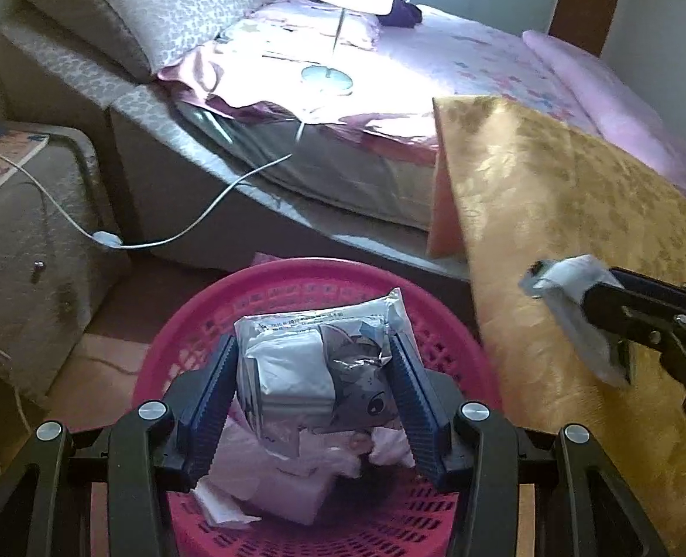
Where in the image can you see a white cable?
(106,239)

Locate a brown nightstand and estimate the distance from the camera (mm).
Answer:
[0, 240], 394 mm

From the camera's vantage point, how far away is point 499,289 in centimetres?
22.4

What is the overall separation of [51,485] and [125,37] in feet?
2.527

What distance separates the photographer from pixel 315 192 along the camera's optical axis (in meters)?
0.663

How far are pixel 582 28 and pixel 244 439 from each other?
4277 mm

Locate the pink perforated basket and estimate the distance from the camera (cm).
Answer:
(311, 556), 17.8 cm

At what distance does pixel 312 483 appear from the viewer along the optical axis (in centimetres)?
24.7

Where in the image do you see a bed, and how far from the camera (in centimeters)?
(458,59), 94.9 centimeters

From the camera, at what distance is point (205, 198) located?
644 millimetres

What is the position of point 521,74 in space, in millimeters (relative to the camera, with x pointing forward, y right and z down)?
(1007, 644, -693)

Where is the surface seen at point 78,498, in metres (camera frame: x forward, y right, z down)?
(0.053, -0.057, 0.051)

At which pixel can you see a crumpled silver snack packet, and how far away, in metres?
[311, 363], 0.103 metres

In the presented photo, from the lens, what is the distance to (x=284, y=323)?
11.4cm

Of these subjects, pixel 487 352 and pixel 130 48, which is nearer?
pixel 487 352

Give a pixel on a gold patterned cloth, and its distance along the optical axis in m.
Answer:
(592, 240), 0.218 m

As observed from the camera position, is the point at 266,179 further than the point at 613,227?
Yes

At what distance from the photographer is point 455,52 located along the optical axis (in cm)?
100.4

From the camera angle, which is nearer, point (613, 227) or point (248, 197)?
point (613, 227)

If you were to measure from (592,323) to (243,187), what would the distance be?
0.603 meters

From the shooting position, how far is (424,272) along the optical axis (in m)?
0.670

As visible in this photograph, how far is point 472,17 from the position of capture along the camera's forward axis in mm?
2572

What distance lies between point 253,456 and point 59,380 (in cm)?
72.1
